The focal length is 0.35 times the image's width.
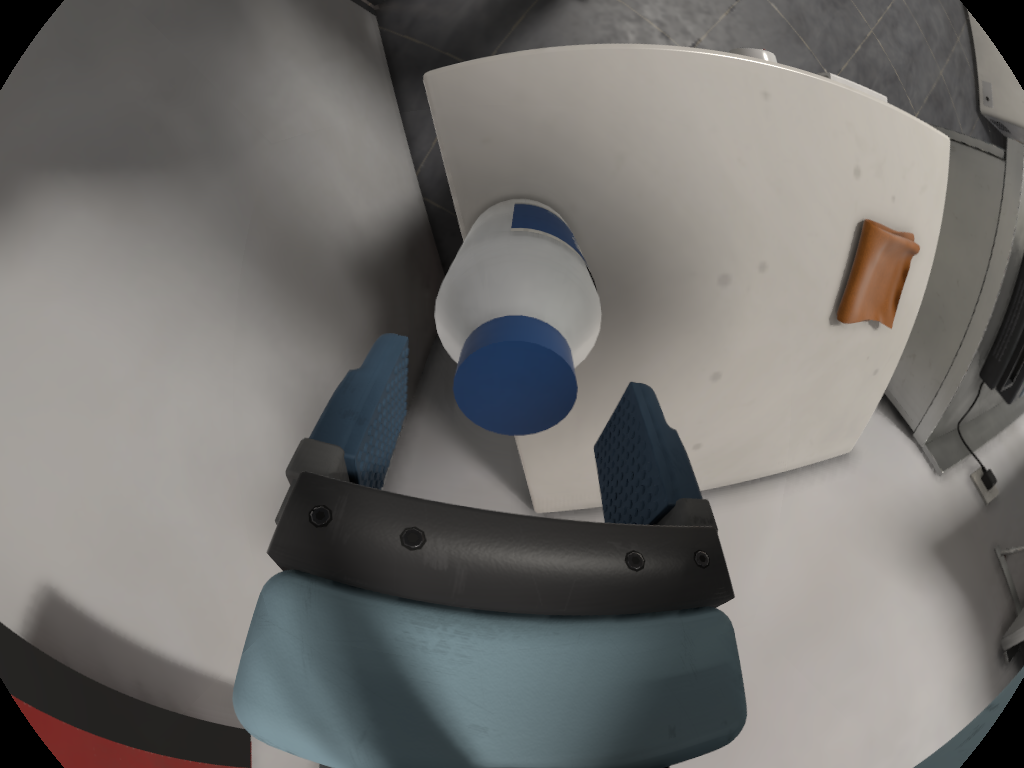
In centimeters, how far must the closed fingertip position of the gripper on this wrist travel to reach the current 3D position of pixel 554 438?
28.5

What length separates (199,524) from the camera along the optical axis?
0.228 meters

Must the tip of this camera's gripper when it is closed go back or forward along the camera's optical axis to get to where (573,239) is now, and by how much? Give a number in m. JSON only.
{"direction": "forward", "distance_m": 0.067}

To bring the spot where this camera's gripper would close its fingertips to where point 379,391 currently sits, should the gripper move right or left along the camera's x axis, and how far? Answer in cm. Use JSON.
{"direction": "left", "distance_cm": 3.6}

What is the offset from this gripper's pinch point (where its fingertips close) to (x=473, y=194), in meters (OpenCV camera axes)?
(-0.029, -0.148, 0.109)

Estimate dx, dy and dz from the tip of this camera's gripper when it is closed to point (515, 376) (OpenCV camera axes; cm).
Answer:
(0.1, -0.8, -0.3)

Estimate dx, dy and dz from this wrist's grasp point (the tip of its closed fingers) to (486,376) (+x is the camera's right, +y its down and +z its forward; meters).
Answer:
(-0.009, -0.008, -0.003)

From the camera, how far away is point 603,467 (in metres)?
0.130

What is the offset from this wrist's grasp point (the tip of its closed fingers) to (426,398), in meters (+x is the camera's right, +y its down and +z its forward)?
(-0.195, 0.028, 0.665)

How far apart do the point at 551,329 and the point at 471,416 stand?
0.154 feet

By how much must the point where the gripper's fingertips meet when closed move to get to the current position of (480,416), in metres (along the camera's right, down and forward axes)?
(-0.013, 0.008, 0.010)

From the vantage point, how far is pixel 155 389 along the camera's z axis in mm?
204

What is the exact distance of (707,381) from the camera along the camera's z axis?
1.133 feet

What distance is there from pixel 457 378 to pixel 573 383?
0.043m

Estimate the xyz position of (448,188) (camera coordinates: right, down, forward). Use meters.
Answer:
(-0.195, -0.602, 0.970)

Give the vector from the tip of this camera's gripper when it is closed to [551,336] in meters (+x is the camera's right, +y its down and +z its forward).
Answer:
(0.014, -0.023, -0.003)

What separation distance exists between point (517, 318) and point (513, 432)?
1.87 inches

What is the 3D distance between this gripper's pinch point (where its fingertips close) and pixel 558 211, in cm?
18.2

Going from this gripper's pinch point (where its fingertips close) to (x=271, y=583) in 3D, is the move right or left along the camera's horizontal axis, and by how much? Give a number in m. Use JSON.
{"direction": "left", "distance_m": 0.040}

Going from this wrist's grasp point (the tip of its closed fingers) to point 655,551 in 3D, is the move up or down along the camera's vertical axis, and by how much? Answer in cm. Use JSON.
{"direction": "down", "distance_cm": 3.0}
